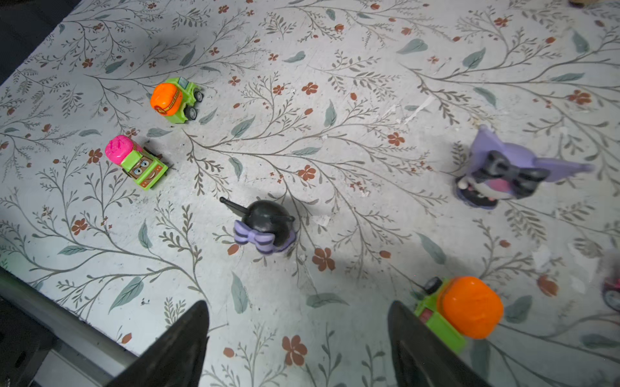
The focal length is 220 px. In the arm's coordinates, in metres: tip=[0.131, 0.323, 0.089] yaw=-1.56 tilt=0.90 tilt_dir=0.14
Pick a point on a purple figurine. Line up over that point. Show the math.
Purple figurine: pixel (496, 171)
Going straight down, the gripper lands at: (313, 302)
Offset right in the picture ≈ 0.121 m
Offset up in the picture ≈ 0.071 m
Picture right, in the arm's axes = (cos(yaw), sin(yaw)) = (cos(-1.56), sin(-1.56)) = (0.011, -1.000)
Picture up, in the arm's axes = (-sin(yaw), cos(yaw)) = (1.000, 0.011)
Move = offset right × picture right + offset up × picture up = 0.121 × (0.011, -1.000) + 0.071 × (1.000, 0.011) = (0.072, -0.120) m
Target = tip + move = (0.131, 0.323) + (0.072, -0.120) = (0.203, 0.203) m
Distance to move = √(0.072² + (-0.120)²) = 0.140 m
Lined up already (within 0.02 m)? 0.140 ≥ 0.02, so no
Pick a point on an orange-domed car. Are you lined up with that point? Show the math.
Orange-domed car: pixel (466, 308)
Going straight down, the gripper lands at: (313, 302)
Offset right in the picture ≈ 0.090 m
Offset up in the picture ≈ -0.001 m
Picture right, in the arm's axes = (cos(yaw), sin(yaw)) = (cos(-1.56), sin(-1.56)) = (0.011, -1.000)
Picture up, in the arm's axes = (-sin(yaw), cos(yaw)) = (1.000, 0.011)
Move = offset right × picture right + offset up × picture up = 0.090 × (0.011, -1.000) + (-0.001) × (1.000, 0.011) = (0.000, -0.090) m
Target = tip + move = (0.131, 0.323) + (0.000, -0.090) = (0.131, 0.233) m
Distance to move = √(0.000² + (-0.090)²) = 0.090 m
Lined up (within 0.02 m)? 0.090 ≥ 0.02, so no
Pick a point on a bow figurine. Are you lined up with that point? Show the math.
Bow figurine: pixel (263, 224)
Going straight down, the gripper lands at: (313, 302)
Offset right in the picture ≈ -0.028 m
Offset up in the picture ≈ 0.046 m
Picture right, in the arm's axes = (cos(yaw), sin(yaw)) = (cos(-1.56), sin(-1.56)) = (0.011, -1.000)
Picture up, in the arm's axes = (-sin(yaw), cos(yaw)) = (1.000, 0.011)
Move = offset right × picture right + offset up × picture up = -0.028 × (0.011, -1.000) + 0.046 × (1.000, 0.011) = (0.046, 0.029) m
Target = tip + move = (0.131, 0.323) + (0.046, 0.029) = (0.177, 0.352) m
Distance to move = √(0.046² + 0.029²) = 0.054 m
Lined up (within 0.02 m)? 0.054 ≥ 0.02, so no
